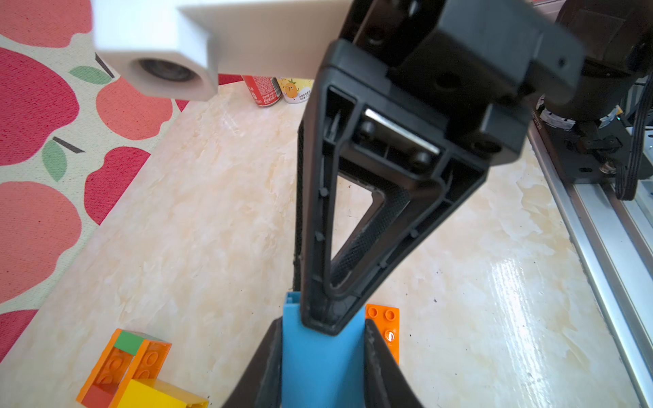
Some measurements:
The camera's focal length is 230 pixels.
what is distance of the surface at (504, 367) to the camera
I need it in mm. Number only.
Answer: 188
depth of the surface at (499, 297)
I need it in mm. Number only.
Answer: 214
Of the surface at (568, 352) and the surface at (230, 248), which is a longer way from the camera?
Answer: surface at (230, 248)
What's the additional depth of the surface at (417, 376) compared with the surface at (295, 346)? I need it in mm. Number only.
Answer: 118
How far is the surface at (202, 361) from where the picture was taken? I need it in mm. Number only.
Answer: 254
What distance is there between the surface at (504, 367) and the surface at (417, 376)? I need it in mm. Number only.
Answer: 70
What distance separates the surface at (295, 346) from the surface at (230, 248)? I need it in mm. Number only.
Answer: 277
